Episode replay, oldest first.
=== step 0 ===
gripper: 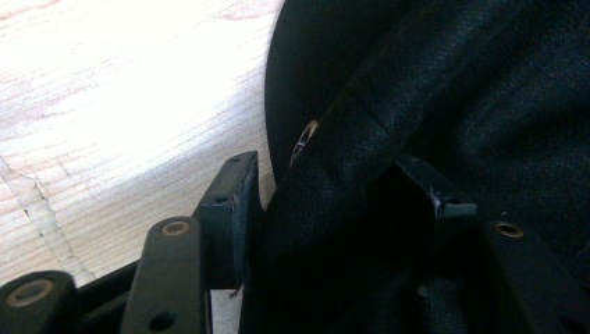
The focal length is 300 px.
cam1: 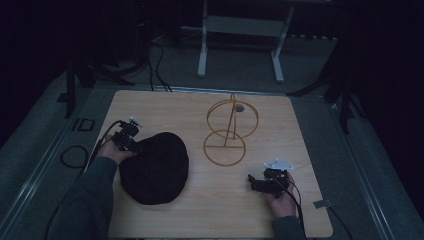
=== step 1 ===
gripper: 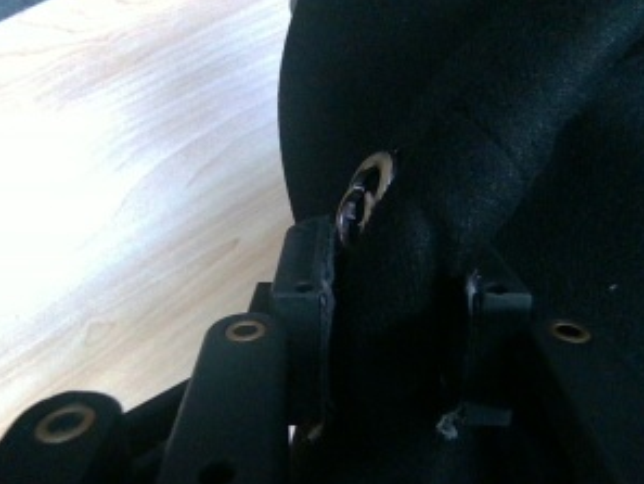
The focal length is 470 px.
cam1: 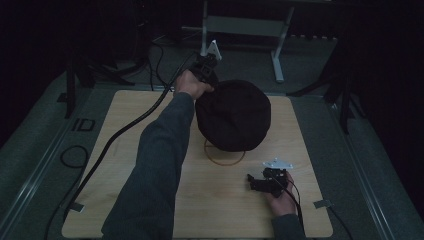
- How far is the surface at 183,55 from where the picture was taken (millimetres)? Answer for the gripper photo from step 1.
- 315 mm
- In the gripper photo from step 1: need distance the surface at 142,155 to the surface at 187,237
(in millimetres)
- 60 mm
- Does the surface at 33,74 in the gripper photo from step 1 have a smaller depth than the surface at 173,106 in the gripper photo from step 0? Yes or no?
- no
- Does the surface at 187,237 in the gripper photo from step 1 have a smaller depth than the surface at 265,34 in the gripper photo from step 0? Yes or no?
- no
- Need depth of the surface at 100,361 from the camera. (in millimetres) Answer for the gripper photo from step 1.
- 293 mm
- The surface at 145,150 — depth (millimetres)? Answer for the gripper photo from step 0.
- 119 mm
